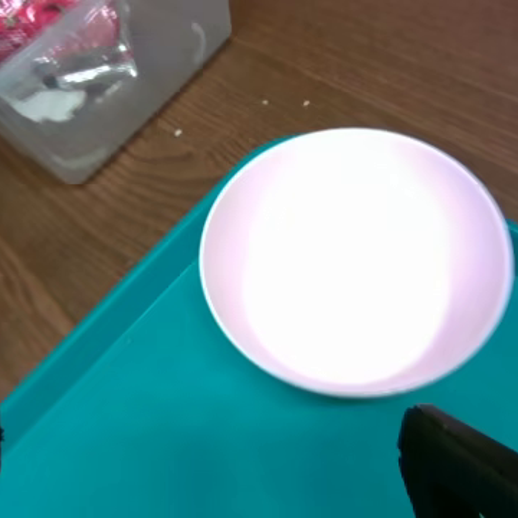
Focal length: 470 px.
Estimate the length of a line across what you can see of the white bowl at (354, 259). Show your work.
Physical span: about 11.9 cm
Edges: (199, 263), (512, 263)
Apparent span = 512 - 199 = 313 px
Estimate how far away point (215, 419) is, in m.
0.22
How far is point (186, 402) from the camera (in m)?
0.22
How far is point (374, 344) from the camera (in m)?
0.20
